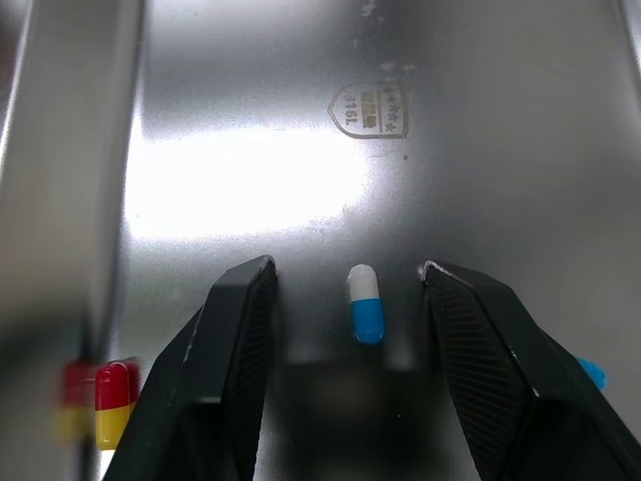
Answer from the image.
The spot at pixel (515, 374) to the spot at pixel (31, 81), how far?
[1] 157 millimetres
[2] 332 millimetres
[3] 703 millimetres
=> [1] 157 millimetres
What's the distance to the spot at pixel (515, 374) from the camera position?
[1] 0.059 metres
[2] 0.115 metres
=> [1] 0.059 metres
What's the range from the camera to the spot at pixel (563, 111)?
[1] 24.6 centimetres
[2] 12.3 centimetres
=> [2] 12.3 centimetres
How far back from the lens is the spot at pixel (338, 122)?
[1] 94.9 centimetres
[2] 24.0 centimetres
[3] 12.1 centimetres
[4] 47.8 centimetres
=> [3] 12.1 centimetres
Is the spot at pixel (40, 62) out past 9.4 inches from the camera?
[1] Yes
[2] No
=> [2] No
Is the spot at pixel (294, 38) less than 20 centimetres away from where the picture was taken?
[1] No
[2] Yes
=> [2] Yes
